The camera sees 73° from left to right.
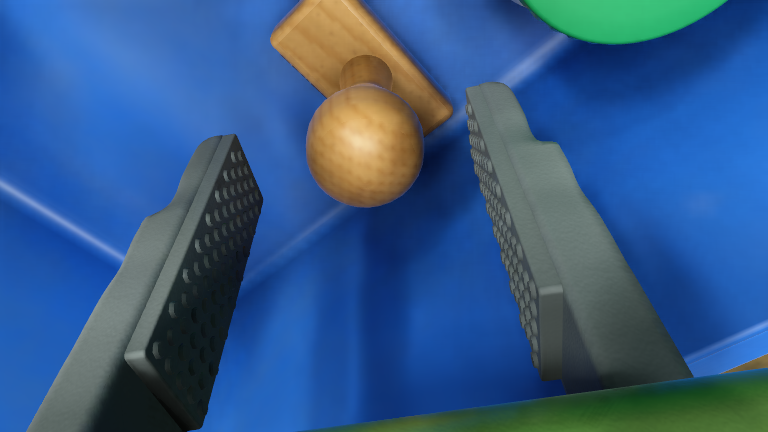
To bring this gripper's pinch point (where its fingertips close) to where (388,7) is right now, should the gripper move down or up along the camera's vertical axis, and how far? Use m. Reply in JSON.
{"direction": "up", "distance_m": 0.048}

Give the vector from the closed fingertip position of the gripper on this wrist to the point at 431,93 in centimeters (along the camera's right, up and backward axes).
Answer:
(2.3, 1.9, -3.4)

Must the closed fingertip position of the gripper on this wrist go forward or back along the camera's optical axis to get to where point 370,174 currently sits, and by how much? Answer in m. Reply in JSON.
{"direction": "back", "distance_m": 0.018}

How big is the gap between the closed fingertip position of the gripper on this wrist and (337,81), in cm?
3.8

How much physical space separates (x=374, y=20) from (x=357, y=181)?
0.066 metres

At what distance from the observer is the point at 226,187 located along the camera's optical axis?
120mm

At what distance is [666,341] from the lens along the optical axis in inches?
2.46

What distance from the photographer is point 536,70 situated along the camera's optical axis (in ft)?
0.620

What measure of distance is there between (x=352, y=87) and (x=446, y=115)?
5.8 centimetres

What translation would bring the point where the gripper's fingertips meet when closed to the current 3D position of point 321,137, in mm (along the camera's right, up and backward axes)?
(-8, -4, 17)

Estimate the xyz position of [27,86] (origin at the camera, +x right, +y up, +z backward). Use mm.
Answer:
(-131, 48, -192)

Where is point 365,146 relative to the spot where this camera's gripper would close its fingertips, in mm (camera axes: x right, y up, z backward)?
(3, -7, 20)

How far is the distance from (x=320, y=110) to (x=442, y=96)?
2.46 inches

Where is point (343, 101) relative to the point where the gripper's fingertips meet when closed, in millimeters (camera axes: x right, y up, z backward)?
(-3, 5, 16)

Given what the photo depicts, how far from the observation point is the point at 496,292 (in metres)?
0.144

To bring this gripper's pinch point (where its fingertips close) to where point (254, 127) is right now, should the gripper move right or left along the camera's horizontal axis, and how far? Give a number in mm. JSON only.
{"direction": "left", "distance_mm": 43}

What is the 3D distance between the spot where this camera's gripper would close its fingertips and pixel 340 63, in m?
0.038

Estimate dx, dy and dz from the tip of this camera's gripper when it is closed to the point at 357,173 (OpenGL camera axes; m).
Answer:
(0.001, -0.013, 0.018)

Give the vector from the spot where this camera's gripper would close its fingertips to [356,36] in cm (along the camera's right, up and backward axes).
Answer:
(-0.2, 3.4, -2.1)

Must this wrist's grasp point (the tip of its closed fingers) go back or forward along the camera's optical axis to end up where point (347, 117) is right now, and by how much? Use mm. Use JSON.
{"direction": "back", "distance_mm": 20}
